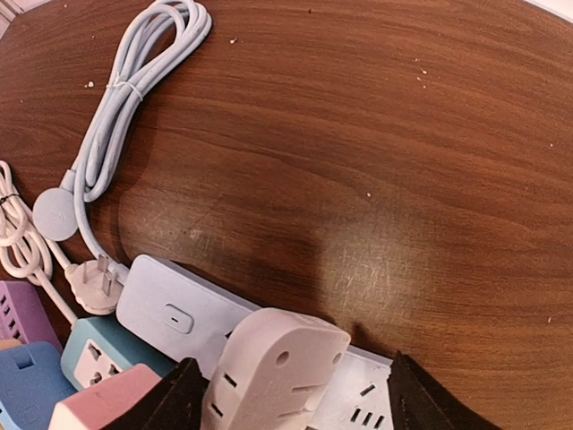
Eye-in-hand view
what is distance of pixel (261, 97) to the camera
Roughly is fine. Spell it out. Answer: Nineteen centimetres
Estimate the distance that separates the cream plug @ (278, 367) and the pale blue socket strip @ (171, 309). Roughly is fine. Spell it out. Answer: Eight centimetres
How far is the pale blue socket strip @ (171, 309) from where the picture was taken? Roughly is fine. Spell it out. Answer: Fourteen centimetres
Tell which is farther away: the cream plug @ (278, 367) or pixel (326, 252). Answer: Pixel (326, 252)
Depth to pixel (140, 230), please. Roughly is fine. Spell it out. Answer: Eighteen centimetres
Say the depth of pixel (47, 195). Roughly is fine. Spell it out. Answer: Sixteen centimetres
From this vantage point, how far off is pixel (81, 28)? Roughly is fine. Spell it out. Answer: Twenty-five centimetres
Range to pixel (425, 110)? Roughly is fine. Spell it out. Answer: Eighteen centimetres
